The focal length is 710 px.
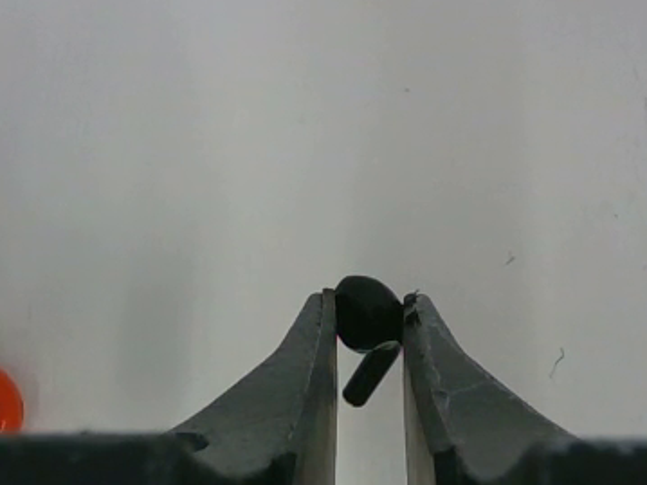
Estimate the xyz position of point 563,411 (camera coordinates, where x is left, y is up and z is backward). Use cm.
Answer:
(-12.3, -8.7, -35.2)

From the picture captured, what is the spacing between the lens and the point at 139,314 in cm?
33.4

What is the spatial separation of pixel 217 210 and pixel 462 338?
13.8 centimetres

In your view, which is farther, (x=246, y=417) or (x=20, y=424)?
(x=20, y=424)

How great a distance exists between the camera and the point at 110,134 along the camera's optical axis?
0.352m

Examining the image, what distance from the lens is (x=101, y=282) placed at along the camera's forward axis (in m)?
0.334

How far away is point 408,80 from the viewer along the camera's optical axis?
38.3cm

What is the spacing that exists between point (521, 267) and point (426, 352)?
276mm

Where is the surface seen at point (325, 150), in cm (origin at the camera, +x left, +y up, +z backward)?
(-0.1, 4.8, -36.6)

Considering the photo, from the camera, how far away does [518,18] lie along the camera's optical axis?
1.324 ft

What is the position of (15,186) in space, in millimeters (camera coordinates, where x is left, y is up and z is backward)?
(143, 26, -339)

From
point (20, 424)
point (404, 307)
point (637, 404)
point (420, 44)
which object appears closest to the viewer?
point (404, 307)

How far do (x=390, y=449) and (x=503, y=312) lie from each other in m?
0.091

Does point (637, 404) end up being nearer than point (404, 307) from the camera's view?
No

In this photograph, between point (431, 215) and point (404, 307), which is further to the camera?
point (431, 215)

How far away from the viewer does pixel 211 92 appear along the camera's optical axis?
364mm

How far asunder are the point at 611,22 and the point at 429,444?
16.07 inches

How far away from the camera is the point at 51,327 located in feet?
1.072

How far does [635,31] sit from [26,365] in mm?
383

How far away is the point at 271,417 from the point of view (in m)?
0.084

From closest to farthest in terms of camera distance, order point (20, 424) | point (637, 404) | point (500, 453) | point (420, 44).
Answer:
point (500, 453) → point (20, 424) → point (637, 404) → point (420, 44)

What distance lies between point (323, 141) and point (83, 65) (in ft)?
0.409

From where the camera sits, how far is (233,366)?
0.334 metres
